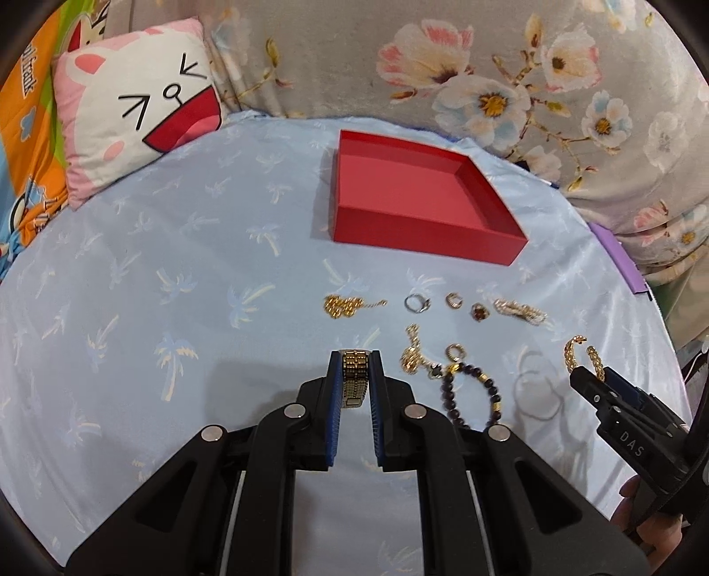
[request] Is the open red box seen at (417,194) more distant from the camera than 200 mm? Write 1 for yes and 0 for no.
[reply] 1
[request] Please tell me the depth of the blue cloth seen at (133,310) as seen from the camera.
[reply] 190 mm.
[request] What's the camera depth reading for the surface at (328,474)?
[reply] 149 mm.
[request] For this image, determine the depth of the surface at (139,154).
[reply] 313 mm.
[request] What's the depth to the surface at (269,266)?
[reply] 255 mm.
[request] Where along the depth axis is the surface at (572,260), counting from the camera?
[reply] 374 mm.
